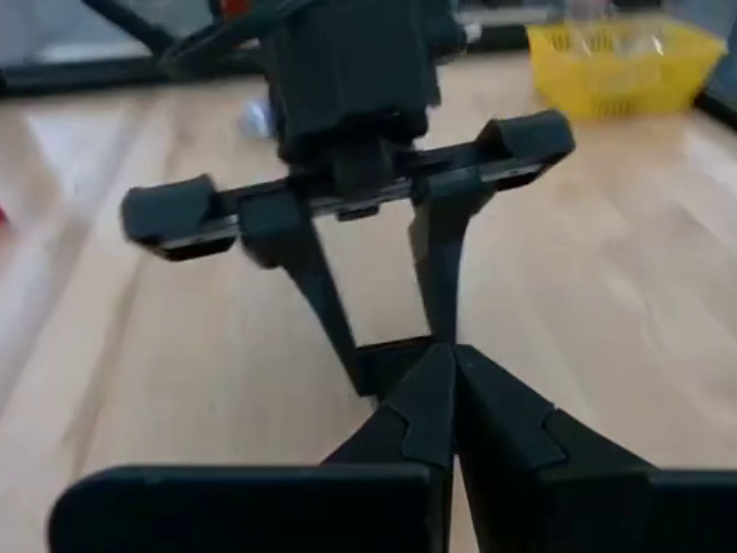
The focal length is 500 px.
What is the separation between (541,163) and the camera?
0.654 ft

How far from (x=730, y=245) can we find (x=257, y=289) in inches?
12.04

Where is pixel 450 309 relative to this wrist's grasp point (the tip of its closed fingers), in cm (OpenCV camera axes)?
(1.6, -0.5, 9.7)

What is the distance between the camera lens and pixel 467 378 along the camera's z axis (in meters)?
0.085

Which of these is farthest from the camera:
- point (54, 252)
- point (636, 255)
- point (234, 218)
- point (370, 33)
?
point (54, 252)

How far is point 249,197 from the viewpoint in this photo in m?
0.197

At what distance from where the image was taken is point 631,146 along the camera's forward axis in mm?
415

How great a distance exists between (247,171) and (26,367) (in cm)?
21.9

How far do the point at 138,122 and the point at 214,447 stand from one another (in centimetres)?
40.6

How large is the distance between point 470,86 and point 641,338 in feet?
1.209

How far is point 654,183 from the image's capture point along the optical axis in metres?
0.369

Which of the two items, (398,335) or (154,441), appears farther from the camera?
(398,335)

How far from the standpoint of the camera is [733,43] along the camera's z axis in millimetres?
2437

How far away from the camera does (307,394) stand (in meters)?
0.248

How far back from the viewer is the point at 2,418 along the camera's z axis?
0.252 metres

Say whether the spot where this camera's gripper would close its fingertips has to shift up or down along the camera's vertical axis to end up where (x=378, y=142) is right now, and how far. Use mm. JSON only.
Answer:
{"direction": "up", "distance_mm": 71}

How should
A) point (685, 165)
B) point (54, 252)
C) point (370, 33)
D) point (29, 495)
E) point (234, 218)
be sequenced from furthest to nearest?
point (685, 165)
point (54, 252)
point (29, 495)
point (234, 218)
point (370, 33)

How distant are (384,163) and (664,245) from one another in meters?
0.222

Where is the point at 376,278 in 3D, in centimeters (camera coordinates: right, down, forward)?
(0.6, 0.2, 31.0)

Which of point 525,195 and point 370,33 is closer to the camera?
point 370,33

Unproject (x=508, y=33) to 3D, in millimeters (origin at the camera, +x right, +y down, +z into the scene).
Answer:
(175, -303, 607)

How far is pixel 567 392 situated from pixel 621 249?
127 millimetres

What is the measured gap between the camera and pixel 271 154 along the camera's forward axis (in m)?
0.445

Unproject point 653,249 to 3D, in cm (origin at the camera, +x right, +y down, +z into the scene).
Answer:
(18.5, -1.7, 31.0)

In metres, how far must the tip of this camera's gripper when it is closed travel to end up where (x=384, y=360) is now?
0.102

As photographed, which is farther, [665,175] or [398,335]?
[665,175]

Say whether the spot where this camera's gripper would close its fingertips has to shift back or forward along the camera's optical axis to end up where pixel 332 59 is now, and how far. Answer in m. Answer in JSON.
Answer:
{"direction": "forward", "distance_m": 0.043}
